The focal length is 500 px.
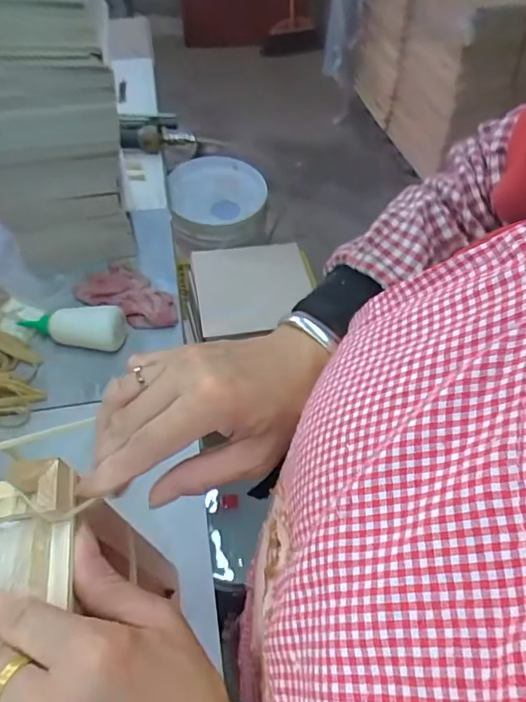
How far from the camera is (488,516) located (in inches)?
5.24

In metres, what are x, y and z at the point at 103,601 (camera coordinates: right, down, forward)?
(-0.075, 0.118, 0.247)

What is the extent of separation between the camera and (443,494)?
0.475 ft

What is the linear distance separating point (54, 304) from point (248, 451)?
626 mm

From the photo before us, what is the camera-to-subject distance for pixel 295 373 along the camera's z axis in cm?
28.3

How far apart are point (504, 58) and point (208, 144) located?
1466 millimetres

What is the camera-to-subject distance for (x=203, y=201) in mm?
1442

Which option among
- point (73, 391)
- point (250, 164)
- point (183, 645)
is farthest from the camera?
point (250, 164)

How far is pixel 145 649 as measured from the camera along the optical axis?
21.6 cm

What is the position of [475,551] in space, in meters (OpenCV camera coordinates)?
(0.055, 0.052, 0.133)

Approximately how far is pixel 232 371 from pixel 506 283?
14.1 centimetres

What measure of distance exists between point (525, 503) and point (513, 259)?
0.086 m

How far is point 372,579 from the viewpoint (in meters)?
0.149

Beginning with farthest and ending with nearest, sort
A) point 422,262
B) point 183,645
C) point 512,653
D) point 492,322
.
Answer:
point 422,262
point 183,645
point 492,322
point 512,653

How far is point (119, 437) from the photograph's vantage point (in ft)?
0.886

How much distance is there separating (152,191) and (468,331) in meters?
0.938

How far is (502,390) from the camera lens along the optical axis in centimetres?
14.9

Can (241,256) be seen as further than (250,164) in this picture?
No

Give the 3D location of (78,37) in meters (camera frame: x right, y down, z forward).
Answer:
(-0.209, -0.356, 0.552)

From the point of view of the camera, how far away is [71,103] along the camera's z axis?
0.620 meters

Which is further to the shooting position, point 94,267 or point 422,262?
point 94,267

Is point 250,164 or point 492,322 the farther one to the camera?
point 250,164

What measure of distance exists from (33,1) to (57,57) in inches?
2.39
